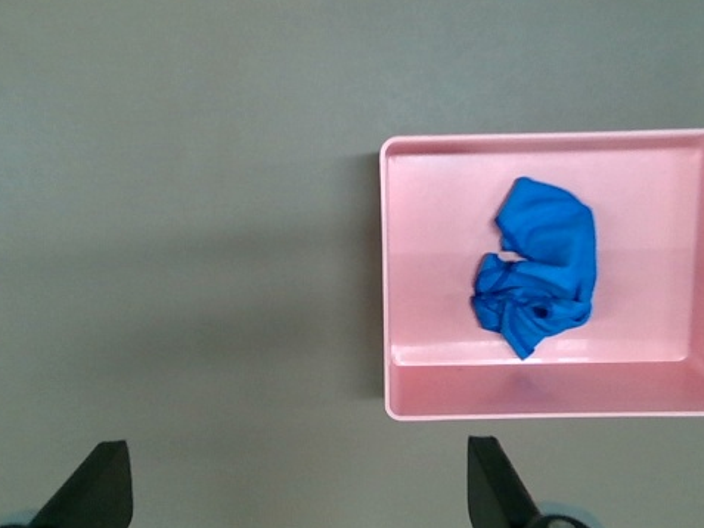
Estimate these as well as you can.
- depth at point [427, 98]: 541 millimetres
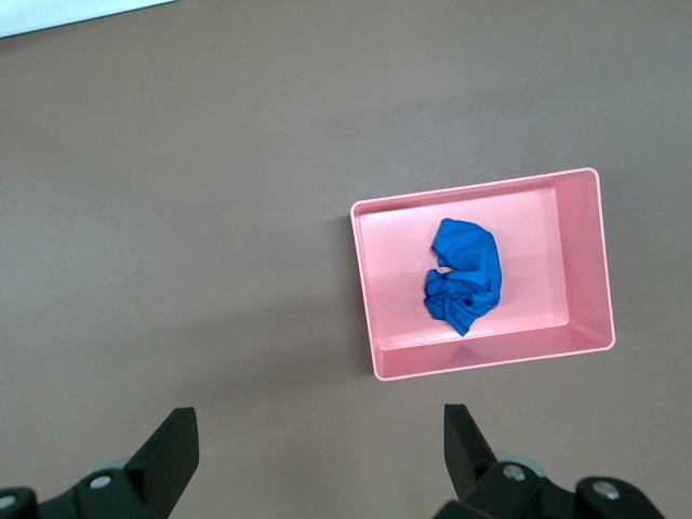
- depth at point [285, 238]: 648 millimetres
